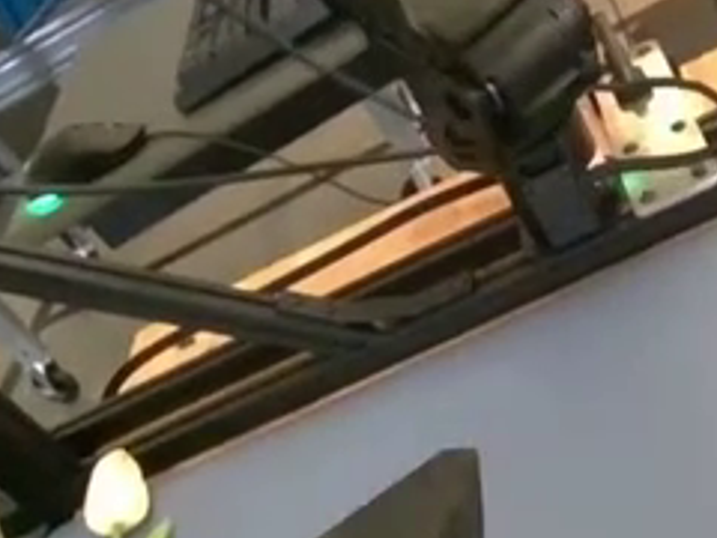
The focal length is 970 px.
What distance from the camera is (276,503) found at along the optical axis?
53.0 cm

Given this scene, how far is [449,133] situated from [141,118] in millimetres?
491

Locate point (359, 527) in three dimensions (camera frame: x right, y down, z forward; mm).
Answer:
(0, 22, 84)

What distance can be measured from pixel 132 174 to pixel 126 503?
357 mm

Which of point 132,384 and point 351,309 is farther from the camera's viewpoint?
point 132,384

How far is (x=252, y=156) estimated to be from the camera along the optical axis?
85.7 cm

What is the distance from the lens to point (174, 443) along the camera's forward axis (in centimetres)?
61.3

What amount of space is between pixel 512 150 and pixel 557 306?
92 mm

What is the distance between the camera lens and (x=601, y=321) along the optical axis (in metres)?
0.49

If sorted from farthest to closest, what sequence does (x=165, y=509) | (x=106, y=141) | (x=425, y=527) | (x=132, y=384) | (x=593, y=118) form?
(x=106, y=141) > (x=132, y=384) > (x=165, y=509) > (x=593, y=118) > (x=425, y=527)

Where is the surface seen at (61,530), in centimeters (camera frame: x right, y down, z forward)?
(-17.4, 15.9, 62.8)

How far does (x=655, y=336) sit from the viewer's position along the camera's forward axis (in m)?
0.46

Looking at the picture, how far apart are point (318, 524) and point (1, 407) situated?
0.22 metres

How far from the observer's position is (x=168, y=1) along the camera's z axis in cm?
121.1

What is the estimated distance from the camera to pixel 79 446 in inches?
26.01

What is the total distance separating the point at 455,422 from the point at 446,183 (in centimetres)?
21.2

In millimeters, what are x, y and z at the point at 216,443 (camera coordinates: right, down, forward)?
(-81, 106, 608)

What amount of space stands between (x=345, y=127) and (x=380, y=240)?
0.27 m

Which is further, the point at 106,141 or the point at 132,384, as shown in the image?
the point at 106,141

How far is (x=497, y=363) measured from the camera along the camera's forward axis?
513mm

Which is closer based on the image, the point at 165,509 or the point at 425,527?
the point at 425,527

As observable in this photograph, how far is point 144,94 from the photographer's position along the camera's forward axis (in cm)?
97.9

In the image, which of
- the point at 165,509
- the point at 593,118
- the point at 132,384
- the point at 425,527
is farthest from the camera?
the point at 132,384
